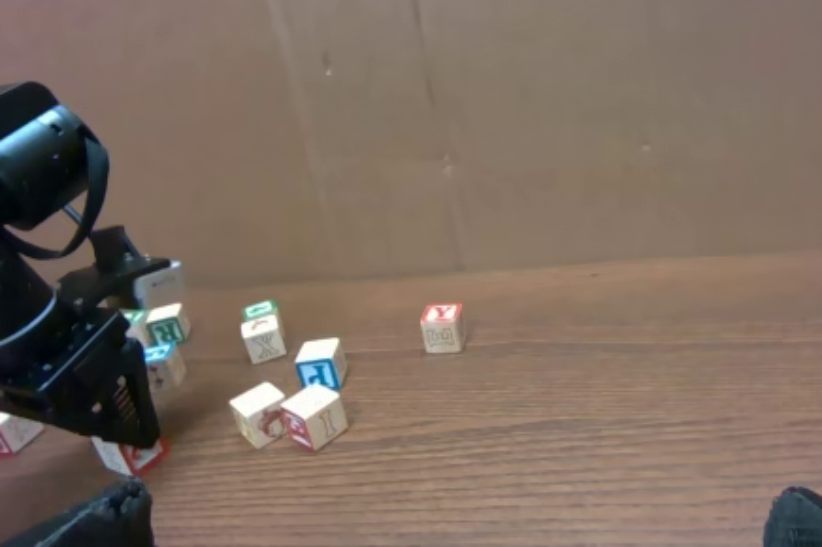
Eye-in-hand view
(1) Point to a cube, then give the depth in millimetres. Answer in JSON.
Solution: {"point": [132, 453], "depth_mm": 423}
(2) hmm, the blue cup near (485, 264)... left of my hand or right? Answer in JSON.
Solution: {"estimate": null}
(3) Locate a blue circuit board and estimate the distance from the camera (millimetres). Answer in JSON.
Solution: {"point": null, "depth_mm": null}
